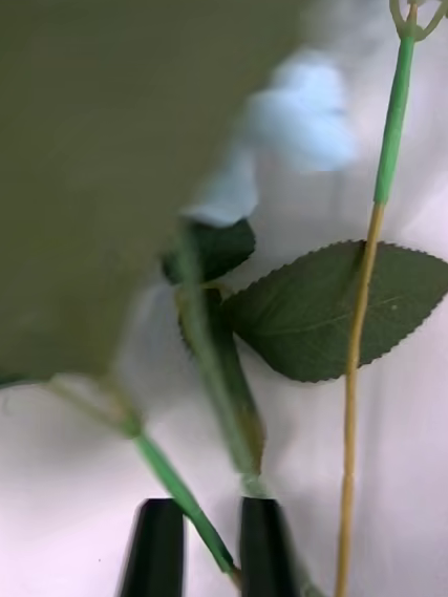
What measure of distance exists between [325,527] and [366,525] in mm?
12

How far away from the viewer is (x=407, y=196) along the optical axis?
13.6 cm

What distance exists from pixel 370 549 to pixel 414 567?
0.013m

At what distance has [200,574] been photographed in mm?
125

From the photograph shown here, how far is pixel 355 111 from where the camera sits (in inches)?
5.62

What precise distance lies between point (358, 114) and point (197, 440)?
4.81 inches

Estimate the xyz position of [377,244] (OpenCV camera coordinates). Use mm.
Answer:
(48, -17, 131)

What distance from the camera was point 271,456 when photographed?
0.421ft

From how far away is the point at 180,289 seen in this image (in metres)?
0.130

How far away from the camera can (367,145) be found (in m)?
0.140

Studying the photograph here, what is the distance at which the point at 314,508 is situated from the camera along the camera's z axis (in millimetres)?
124

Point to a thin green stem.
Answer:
(189, 505)

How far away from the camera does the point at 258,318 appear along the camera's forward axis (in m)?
0.130

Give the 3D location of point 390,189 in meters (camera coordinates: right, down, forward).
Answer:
(0.055, -0.036, 0.137)

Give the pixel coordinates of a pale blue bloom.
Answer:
[296, 116]

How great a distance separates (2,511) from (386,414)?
5.11 inches
